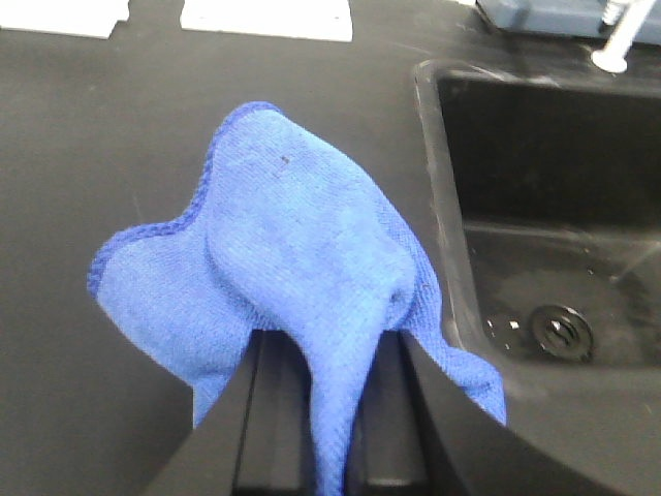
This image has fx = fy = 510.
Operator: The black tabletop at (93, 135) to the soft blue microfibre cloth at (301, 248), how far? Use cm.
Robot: 46cm
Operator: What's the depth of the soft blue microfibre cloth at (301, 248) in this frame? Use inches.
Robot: 5in
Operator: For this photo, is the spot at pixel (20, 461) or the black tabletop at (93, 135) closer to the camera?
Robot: The spot at pixel (20, 461)
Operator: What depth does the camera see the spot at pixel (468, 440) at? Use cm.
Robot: 8cm
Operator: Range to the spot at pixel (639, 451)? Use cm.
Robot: 37cm
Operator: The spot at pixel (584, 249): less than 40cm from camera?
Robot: No
